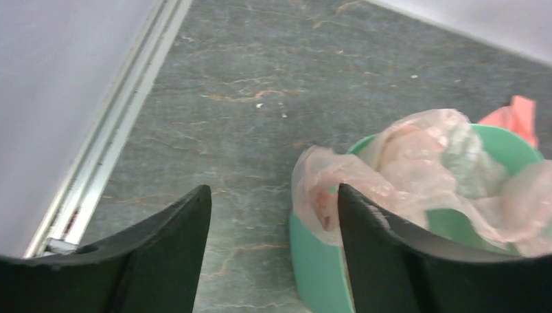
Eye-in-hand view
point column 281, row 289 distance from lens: 440 mm
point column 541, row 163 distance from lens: 240 mm
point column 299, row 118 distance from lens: 526 mm
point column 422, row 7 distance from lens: 637 mm
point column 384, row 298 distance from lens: 86 mm
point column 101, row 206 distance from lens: 436 mm
